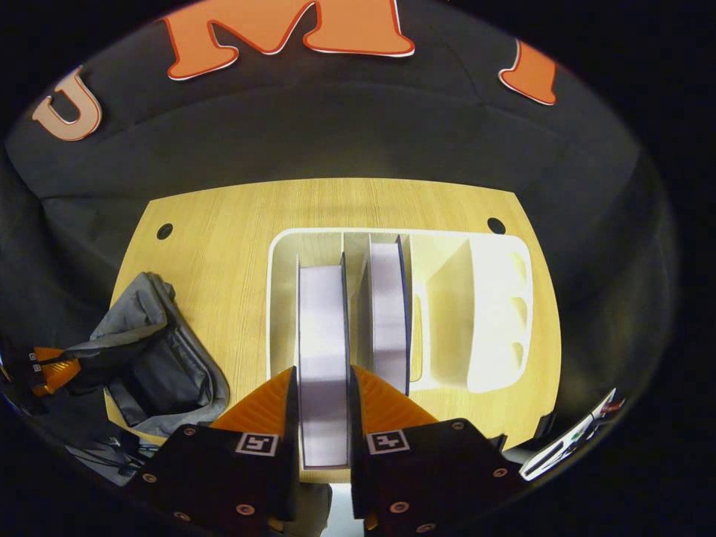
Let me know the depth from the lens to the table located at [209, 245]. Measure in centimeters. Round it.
Approximately 49 cm
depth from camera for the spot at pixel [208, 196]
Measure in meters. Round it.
Approximately 0.55 m
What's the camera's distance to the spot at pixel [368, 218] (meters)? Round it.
Approximately 0.53 m
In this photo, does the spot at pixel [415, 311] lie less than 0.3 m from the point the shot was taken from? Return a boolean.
False
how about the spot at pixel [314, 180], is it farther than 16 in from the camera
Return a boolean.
True
